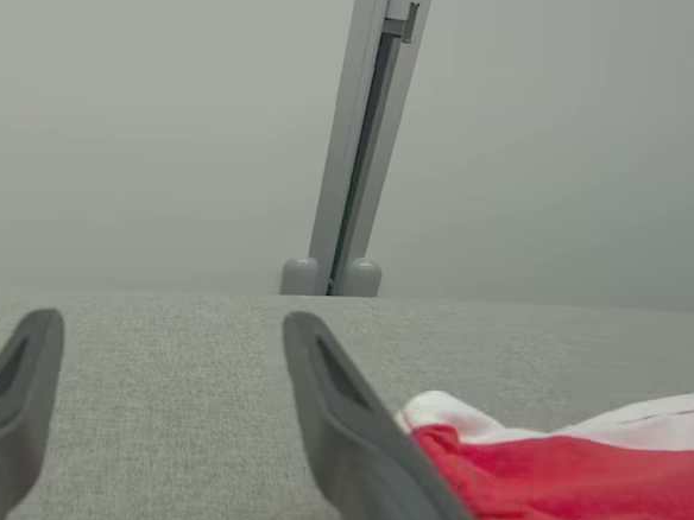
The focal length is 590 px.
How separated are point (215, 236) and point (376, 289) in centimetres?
19.5

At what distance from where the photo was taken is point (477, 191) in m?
0.667

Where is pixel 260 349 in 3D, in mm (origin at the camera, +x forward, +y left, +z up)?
(289, 42, -45)

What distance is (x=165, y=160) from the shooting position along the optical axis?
56.5cm

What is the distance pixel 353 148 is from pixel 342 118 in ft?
0.117

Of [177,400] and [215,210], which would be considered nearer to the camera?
[177,400]

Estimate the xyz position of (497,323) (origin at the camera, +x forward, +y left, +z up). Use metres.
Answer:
(0.359, -0.082, -0.037)

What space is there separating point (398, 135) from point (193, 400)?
17.08 inches

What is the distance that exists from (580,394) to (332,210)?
381 millimetres

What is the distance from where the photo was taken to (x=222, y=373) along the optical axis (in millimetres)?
261

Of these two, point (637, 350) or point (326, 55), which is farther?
point (326, 55)

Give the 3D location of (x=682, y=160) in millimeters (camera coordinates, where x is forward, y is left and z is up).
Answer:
(702, -337, 101)

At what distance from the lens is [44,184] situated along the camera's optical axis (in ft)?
1.777

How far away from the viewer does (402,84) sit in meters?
0.592

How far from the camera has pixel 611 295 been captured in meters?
0.773

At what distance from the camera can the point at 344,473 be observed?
0.079 meters

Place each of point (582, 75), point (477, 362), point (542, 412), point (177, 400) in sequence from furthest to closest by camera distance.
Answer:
point (582, 75), point (477, 362), point (542, 412), point (177, 400)

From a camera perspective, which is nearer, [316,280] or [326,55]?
[326,55]

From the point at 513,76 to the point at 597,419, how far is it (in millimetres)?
419

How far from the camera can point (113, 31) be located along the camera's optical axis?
1.629ft

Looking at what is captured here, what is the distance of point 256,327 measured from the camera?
1.019 feet

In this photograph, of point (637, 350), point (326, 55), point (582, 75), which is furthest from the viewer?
point (582, 75)

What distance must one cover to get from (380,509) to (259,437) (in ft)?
0.541
